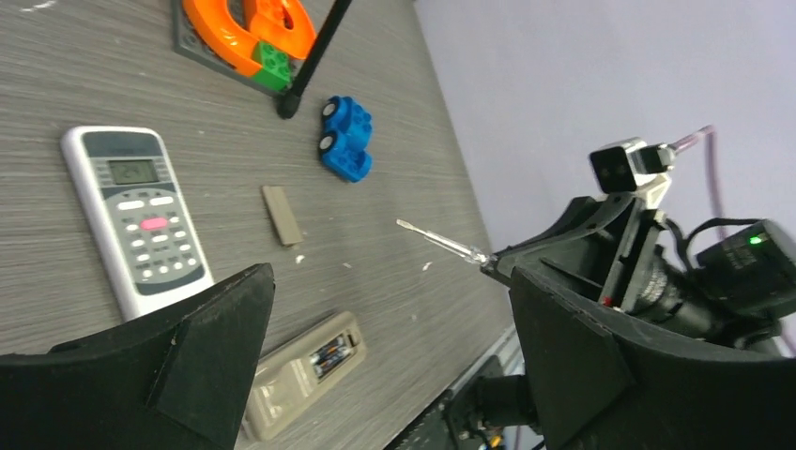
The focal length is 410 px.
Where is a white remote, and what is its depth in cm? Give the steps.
Location: (114, 155)
Edges: (91, 227), (182, 195)
Apparent size = sqrt((182 - 91)^2 + (227 - 195)^2) = 96 px
Physical size: about 5.5 cm
Distance from the camera = focal length * physical size / apparent size = 410 * 5.5 / 96 = 23.5 cm
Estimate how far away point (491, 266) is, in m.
0.29
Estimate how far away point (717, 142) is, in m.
0.63
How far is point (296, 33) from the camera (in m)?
0.41
